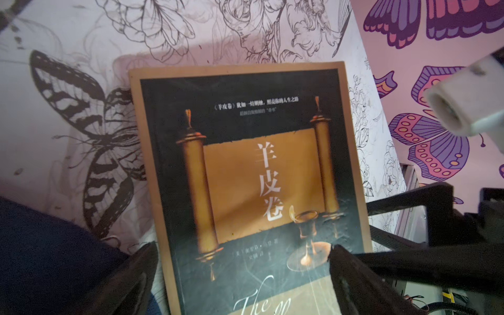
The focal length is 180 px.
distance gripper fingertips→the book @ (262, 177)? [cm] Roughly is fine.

5 centimetres

